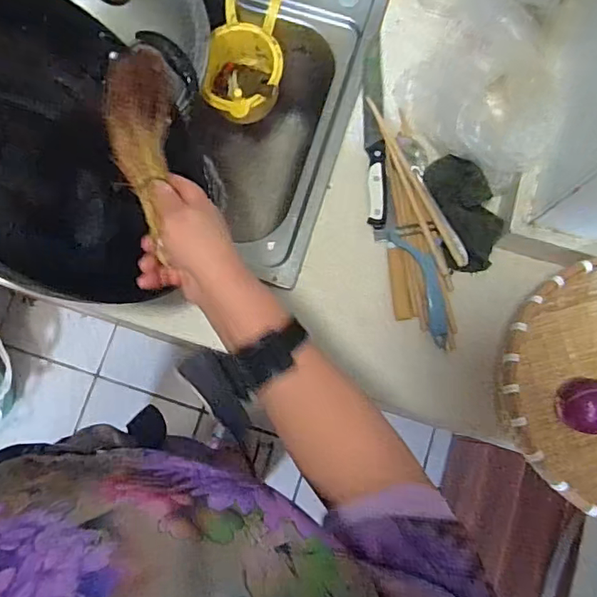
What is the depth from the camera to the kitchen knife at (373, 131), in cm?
62.7
